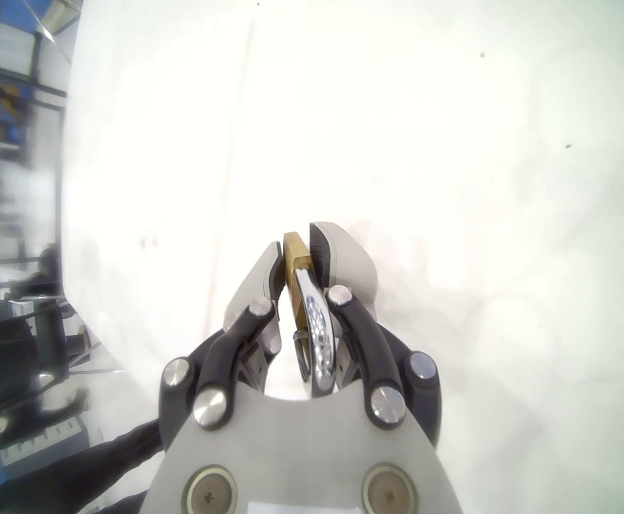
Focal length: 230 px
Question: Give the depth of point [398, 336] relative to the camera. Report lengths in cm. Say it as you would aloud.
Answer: eleven centimetres

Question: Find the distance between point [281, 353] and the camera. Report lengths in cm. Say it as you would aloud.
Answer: fifteen centimetres

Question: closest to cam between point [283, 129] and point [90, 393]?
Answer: point [283, 129]

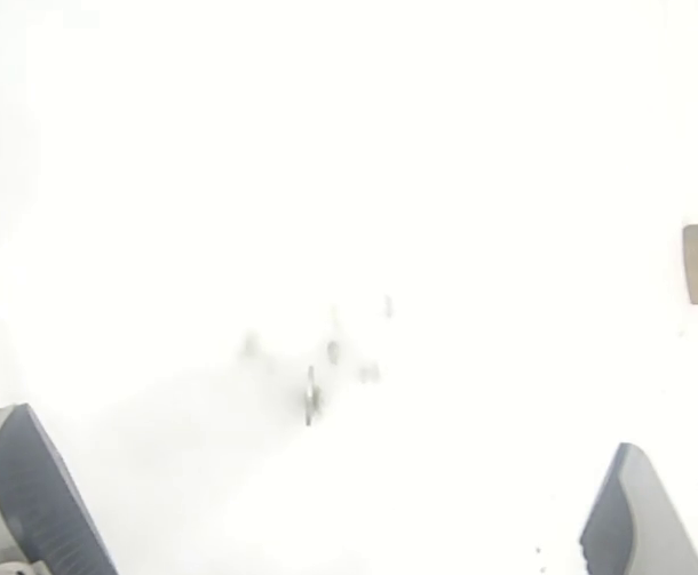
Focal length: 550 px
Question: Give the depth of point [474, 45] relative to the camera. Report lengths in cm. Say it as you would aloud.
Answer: twenty-three centimetres

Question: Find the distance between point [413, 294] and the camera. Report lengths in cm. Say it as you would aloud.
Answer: twenty-two centimetres

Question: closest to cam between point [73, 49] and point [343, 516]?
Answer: point [73, 49]

